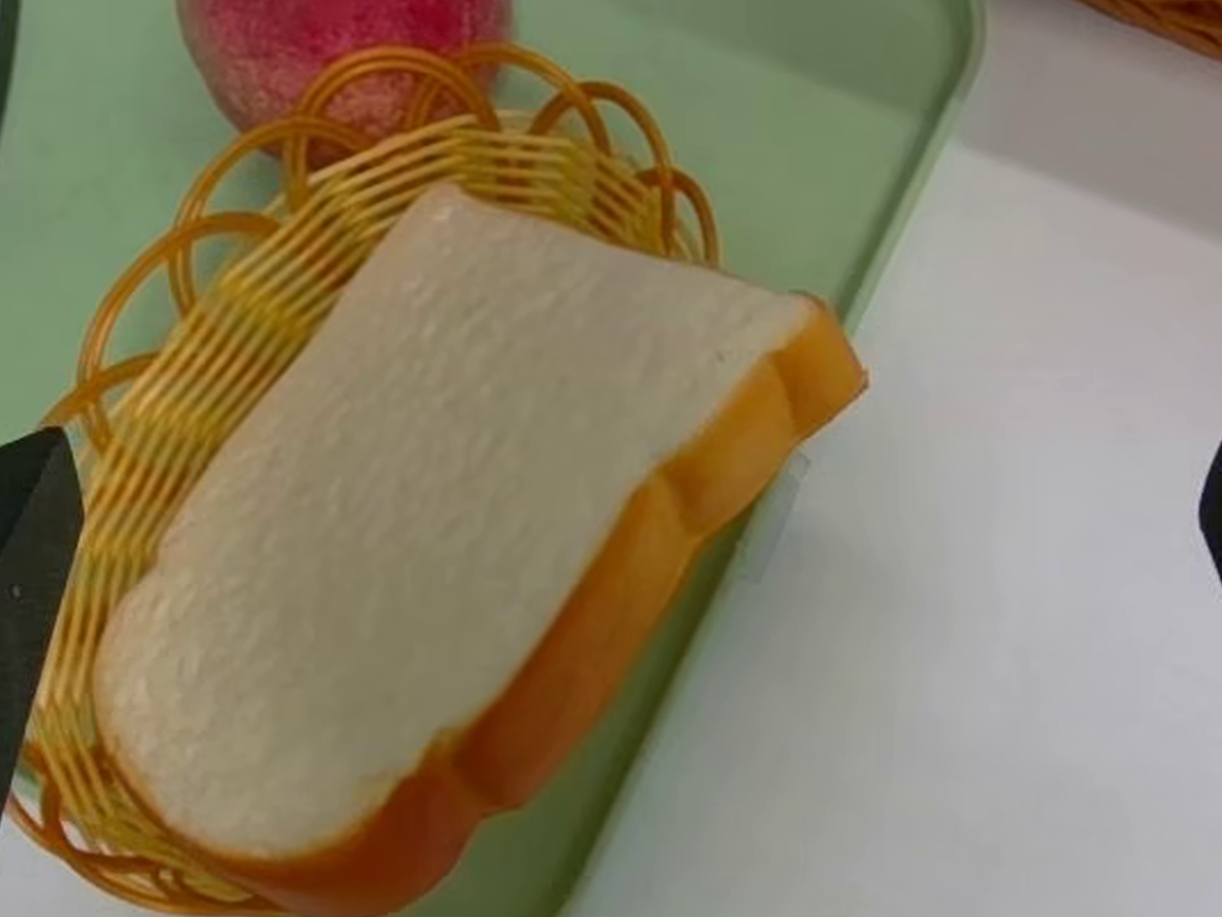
Operator: Can the hand, opened 6 centimeters, get around the bread slice @ <552, 395>? True or false?
Robot: false
Operator: Which is farther out, the small yellow wicker dish @ <158, 407> or the bread slice @ <552, 395>?
Robot: the small yellow wicker dish
